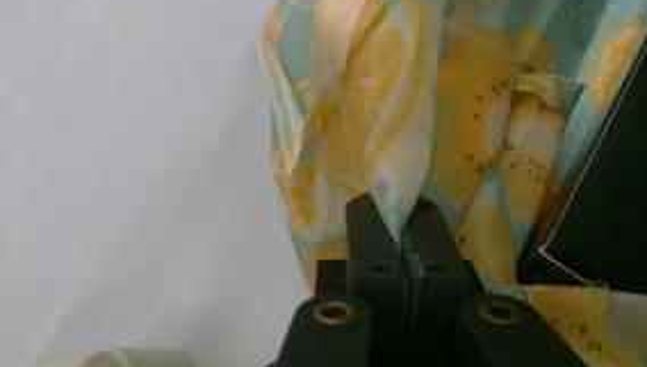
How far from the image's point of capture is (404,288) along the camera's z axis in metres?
0.079

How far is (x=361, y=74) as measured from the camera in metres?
0.095

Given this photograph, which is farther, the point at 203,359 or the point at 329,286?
the point at 203,359

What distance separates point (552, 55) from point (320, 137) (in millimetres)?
68

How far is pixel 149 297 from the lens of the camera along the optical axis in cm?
18.3

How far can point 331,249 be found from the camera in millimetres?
123

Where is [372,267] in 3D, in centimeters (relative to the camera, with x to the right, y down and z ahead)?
(0.8, 1.4, 8.0)

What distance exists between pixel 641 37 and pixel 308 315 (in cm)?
10.5

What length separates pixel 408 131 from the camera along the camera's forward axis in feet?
0.300

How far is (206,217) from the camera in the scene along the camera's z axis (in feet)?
0.615

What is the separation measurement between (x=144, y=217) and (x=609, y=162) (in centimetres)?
16.0

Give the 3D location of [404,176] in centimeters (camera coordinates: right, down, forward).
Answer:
(1.5, -0.1, 9.2)

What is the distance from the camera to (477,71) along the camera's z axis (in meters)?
0.112

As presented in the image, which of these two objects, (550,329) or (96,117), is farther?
(96,117)

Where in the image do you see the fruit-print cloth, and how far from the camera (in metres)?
(402,103), 0.091 metres

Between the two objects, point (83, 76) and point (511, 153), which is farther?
point (83, 76)

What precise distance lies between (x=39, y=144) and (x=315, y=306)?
7.64 inches

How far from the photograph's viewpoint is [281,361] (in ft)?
0.204
